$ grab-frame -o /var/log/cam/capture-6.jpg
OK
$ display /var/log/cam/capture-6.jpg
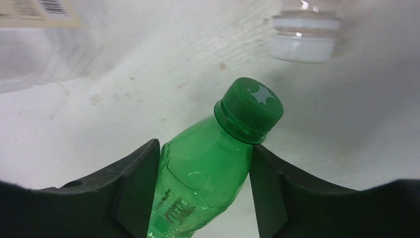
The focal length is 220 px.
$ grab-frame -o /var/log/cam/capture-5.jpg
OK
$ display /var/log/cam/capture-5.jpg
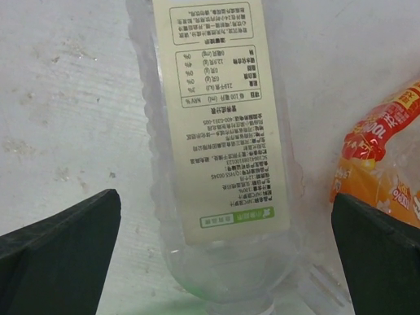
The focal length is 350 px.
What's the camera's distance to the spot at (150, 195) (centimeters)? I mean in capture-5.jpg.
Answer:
about 24.6 centimetres
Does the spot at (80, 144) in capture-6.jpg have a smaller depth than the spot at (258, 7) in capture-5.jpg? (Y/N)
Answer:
N
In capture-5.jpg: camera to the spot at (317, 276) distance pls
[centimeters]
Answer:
about 21.1 centimetres
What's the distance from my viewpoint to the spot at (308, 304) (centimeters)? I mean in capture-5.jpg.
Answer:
about 21.2 centimetres
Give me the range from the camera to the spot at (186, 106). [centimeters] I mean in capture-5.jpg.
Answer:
about 16.3 centimetres
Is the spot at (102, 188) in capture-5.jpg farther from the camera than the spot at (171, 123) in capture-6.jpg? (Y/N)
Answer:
Y
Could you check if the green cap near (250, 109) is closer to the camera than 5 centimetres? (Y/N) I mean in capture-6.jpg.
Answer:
N
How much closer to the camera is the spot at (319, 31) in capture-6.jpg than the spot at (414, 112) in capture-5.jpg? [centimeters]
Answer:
9.5 centimetres
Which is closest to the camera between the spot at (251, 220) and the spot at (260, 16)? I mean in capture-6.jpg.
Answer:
the spot at (260, 16)
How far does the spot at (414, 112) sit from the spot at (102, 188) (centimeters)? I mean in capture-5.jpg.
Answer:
about 20.2 centimetres
